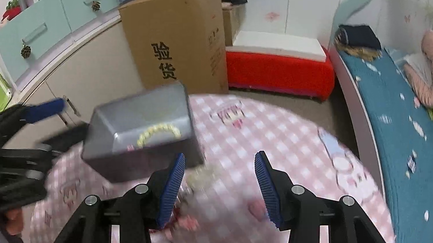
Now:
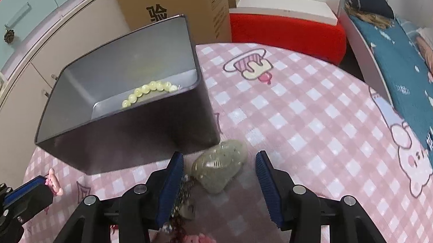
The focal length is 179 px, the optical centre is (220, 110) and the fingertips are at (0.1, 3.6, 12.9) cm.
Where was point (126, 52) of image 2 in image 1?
[142, 103]
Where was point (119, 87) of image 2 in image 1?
[135, 123]
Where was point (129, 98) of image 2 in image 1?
[143, 133]
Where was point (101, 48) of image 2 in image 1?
[123, 100]
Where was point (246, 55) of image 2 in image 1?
[227, 106]
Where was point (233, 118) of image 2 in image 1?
[214, 151]
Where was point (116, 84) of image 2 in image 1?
[133, 122]
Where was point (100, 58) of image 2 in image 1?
[122, 106]
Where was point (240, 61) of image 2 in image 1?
[222, 110]
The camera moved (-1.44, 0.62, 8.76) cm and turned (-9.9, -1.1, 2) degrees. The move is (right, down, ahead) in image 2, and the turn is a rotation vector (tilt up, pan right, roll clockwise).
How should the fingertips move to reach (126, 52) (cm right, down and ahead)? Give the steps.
Same point in image 1: (142, 103)
Lens distortion: too large to triangulate
Depth ≈ 14.9 cm
Right of the camera ≈ -9.1 cm
Down from the camera ≈ -5.7 cm
From the fingertips = (right, down, depth) − fingertips = (-9.1, -5.7, 14.9) − (0.1, 3.6, 12.9) = (-9.2, -9.3, 2.0) cm
Would closing now pinch that exact spot? no
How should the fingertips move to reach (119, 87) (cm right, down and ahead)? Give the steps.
Same point in image 1: (135, 123)
Lens distortion: too large to triangulate
Depth ≈ 18.0 cm
Right of the camera ≈ -11.5 cm
Down from the camera ≈ -2.7 cm
From the fingertips = (right, down, depth) − fingertips = (-11.5, -2.7, 18.0) − (0.1, 3.6, 12.9) = (-11.6, -6.3, 5.1) cm
Would closing now pinch that exact spot? no
